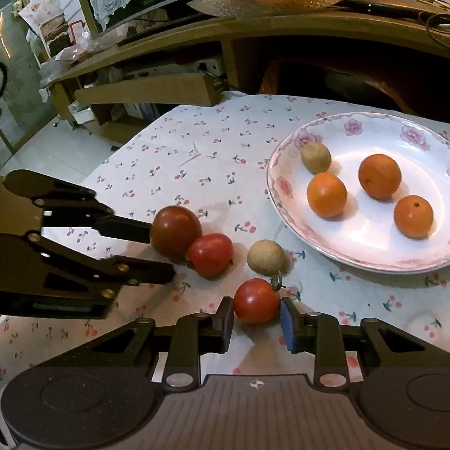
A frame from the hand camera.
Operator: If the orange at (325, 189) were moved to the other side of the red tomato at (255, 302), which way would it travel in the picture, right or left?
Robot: Left
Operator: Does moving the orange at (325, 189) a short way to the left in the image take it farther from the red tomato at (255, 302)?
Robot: No
